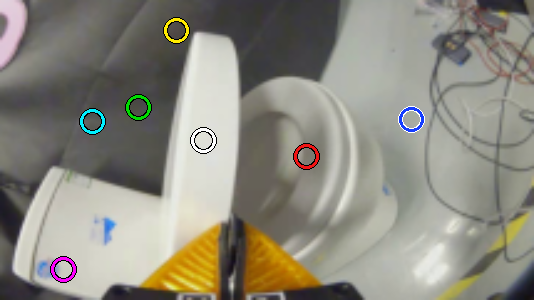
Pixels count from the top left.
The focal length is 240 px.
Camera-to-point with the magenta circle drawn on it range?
Approx. 0.235 m.

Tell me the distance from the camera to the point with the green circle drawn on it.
Approx. 0.584 m.

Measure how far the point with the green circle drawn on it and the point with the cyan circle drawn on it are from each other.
Approx. 0.145 m.

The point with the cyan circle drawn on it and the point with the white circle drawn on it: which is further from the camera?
The point with the cyan circle drawn on it.

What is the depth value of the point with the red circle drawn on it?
Approx. 0.259 m.

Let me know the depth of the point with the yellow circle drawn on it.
Approx. 0.530 m.

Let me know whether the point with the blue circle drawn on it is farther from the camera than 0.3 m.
Yes.

